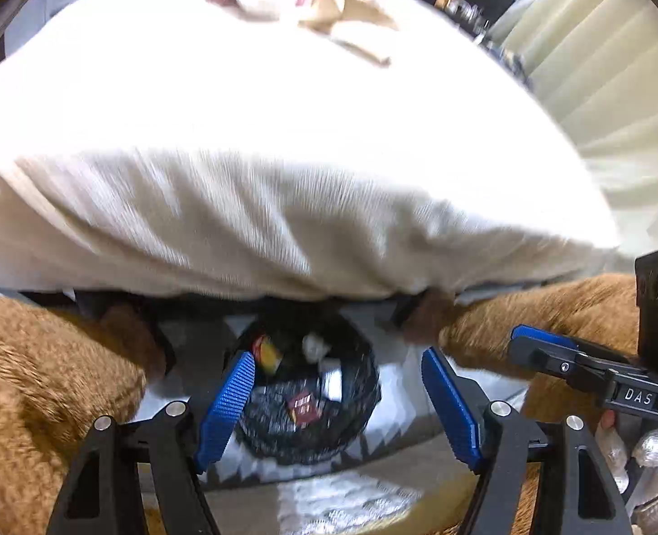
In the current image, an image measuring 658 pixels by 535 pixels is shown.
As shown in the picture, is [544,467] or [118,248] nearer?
[544,467]

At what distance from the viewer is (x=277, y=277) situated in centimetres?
20.0

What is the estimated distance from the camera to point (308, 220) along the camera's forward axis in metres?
0.156

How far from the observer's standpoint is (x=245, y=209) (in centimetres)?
13.6

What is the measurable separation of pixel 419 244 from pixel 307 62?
0.513ft

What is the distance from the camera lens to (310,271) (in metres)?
0.204

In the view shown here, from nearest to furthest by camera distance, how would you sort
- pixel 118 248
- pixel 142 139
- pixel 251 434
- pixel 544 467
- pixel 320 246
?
pixel 544 467
pixel 142 139
pixel 118 248
pixel 320 246
pixel 251 434

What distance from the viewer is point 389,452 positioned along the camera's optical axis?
502 mm

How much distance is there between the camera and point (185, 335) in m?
0.464

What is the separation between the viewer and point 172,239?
13.5 centimetres

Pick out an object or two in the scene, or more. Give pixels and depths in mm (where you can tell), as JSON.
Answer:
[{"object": "black mesh bin", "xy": [311, 388]}, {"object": "grey-white patterned rug", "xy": [383, 424], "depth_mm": 526}, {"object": "dark red packet", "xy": [302, 408], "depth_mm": 472}, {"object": "white cloth", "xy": [270, 171], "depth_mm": 126}, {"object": "yellow-red wrapper", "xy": [268, 351], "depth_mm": 486}]

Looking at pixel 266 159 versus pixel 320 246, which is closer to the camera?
pixel 266 159

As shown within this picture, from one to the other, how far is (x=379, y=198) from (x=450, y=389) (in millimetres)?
111

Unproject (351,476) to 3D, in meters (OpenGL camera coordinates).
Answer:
(0.031, -0.319, -0.342)

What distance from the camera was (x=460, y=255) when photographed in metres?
0.250

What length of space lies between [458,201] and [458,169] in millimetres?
24

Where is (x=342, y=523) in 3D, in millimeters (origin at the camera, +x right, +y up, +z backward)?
(11, -264, -199)

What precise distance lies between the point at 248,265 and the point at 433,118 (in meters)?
0.173
